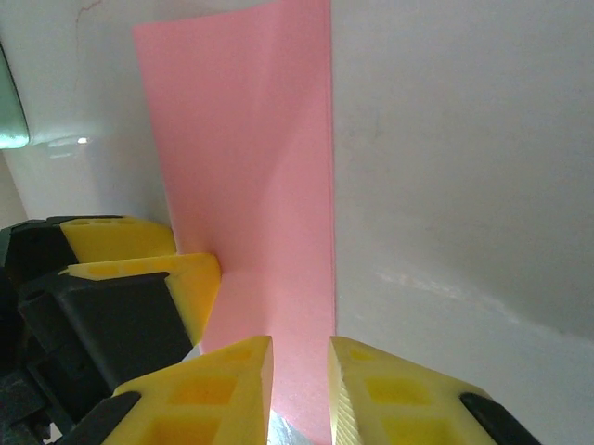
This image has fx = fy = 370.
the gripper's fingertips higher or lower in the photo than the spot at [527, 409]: higher
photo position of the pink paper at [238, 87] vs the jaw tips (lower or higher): higher
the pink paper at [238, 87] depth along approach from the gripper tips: 8 cm
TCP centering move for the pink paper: 2 cm to the left, 6 cm up
